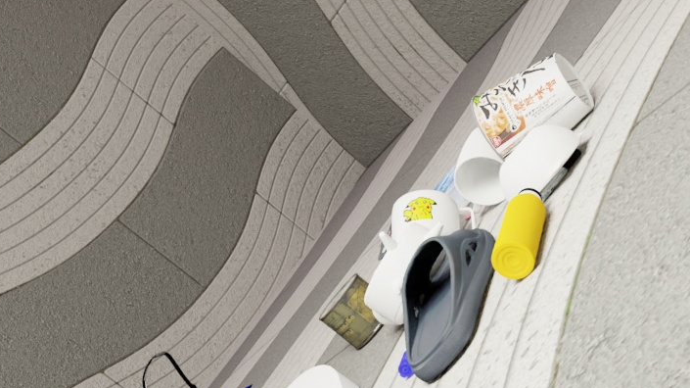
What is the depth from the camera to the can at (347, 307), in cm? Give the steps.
Edge pixels: (367, 281), (330, 328)
Real span across the view ≈ 8.8 cm
Apparent span = √((367 - 330)² + (328 - 281)²) = 60 px
Focal length ≈ 900 px
Distance = focal length · real span / apparent span = 900 · 8.8 / 60 = 132.0 cm
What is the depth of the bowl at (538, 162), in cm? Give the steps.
Edge pixels: (567, 128), (508, 199)
Real span across the view ≈ 10.9 cm
Apparent span = √((567 - 508)² + (199 - 128)²) = 92 px
Distance = focal length · real span / apparent span = 900 · 10.9 / 92 = 106.6 cm
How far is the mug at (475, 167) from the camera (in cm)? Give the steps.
Edge pixels: (476, 127), (478, 206)
Real span across the view ≈ 10.9 cm
Apparent span = √((478 - 476)² + (206 - 127)²) = 79 px
Distance = focal length · real span / apparent span = 900 · 10.9 / 79 = 124.2 cm
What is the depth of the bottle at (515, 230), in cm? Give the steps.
Edge pixels: (532, 191), (510, 280)
Real span across the view ≈ 9.6 cm
Apparent span = √((532 - 510)² + (280 - 191)²) = 92 px
Distance = focal length · real span / apparent span = 900 · 9.6 / 92 = 93.9 cm
